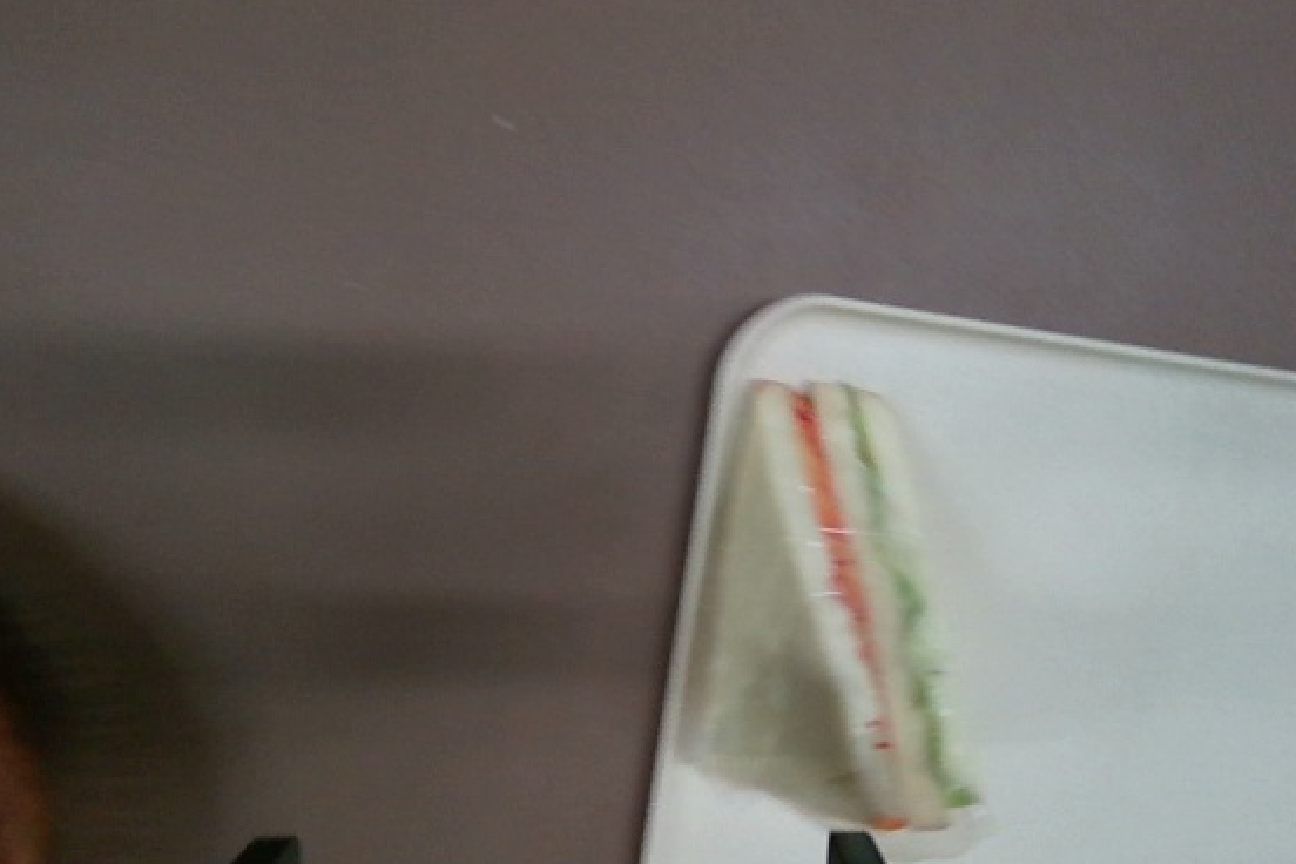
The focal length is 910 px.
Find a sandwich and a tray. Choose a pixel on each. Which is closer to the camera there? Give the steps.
Sandwich: pixel (841, 621), depth: about 28.3 cm
Tray: pixel (1205, 621), depth: about 36.4 cm
Compare the depths: 28.3 < 36.4
Closer to the camera: sandwich
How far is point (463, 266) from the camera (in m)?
0.311
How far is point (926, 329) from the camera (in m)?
0.330
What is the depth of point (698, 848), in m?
0.361
